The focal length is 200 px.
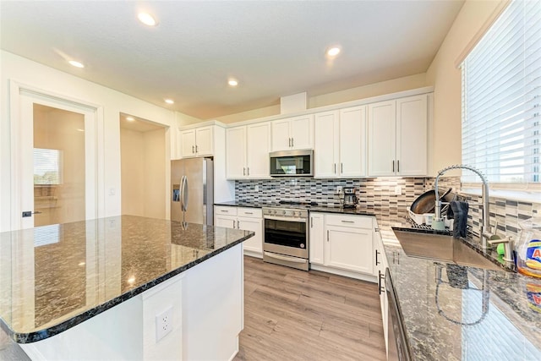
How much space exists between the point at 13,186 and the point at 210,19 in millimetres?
2725

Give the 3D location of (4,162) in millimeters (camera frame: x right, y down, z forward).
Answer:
(-2813, -188, 2148)

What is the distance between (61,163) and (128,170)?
2479mm

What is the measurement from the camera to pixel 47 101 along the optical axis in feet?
8.21

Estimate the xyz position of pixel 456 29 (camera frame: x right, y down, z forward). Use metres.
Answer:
(1.60, -1.30, 1.75)

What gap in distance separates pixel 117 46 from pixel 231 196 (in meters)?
2.70

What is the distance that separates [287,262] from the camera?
2971 mm

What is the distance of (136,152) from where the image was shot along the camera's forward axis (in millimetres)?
5105

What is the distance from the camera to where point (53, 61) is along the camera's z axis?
93.1 inches

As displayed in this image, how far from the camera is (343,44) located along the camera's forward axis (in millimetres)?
2096

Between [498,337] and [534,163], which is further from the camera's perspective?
[534,163]

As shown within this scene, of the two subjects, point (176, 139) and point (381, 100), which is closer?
point (381, 100)

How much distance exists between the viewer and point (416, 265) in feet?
3.15

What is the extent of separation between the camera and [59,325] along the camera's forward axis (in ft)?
1.69

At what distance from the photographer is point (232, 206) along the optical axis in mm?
3416

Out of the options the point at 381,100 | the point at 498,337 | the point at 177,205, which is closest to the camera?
the point at 498,337

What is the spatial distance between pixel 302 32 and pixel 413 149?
186cm

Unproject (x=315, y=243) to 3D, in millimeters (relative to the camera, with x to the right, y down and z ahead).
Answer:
(622, 860, 2791)

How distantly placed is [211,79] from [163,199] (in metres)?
3.19

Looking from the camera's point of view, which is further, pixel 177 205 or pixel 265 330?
pixel 177 205

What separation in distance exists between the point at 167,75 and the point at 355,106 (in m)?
2.54

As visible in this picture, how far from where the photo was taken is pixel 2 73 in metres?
2.16

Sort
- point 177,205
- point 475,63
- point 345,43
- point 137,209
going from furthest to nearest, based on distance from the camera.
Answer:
1. point 137,209
2. point 177,205
3. point 345,43
4. point 475,63
